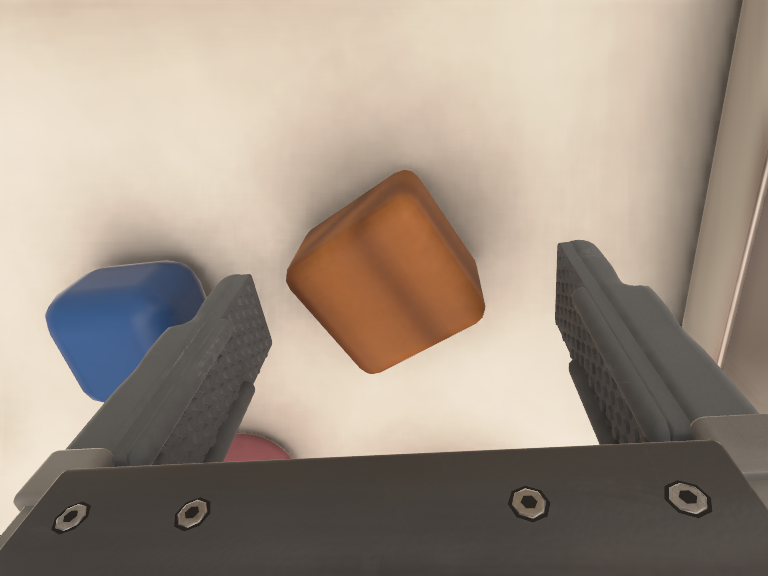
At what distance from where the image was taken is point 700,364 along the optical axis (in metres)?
0.09

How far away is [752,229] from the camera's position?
139 millimetres

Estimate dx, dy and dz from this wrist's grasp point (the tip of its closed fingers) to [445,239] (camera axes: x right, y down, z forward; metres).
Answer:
(0.013, -0.018, -0.005)

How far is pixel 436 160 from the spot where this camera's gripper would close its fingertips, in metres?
0.05

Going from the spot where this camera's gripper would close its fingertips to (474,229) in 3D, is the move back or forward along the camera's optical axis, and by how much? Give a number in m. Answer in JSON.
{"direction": "forward", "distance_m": 0.024}

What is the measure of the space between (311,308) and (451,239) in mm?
51

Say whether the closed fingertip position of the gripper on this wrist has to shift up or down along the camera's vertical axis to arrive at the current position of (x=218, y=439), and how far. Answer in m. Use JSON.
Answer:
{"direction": "down", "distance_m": 0.036}

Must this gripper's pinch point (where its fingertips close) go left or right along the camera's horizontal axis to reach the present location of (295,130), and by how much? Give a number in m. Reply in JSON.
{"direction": "left", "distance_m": 0.037}

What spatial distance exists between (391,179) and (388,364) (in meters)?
0.06

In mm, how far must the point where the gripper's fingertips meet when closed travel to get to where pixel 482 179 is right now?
52

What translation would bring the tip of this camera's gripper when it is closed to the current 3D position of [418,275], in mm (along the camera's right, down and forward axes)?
(4, -7, -10)

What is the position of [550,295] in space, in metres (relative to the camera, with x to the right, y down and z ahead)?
(0.066, 0.003, 0.188)

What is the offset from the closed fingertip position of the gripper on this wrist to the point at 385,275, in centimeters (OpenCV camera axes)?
(-0.6, -0.7, -0.9)

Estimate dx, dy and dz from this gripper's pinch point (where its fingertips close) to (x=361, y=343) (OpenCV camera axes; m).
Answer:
(-0.014, 0.016, 0.004)

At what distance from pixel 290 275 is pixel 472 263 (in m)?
0.06

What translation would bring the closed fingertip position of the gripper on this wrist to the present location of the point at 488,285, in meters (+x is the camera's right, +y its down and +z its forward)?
(0.035, -0.004, 0.035)

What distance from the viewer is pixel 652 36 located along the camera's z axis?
0.468 ft

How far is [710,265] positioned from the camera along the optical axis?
0.16 metres

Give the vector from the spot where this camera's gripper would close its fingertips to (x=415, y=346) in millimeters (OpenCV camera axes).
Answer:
(4, 17, 3)

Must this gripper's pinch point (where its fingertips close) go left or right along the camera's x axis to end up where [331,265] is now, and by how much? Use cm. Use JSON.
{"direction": "left", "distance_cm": 2.2}
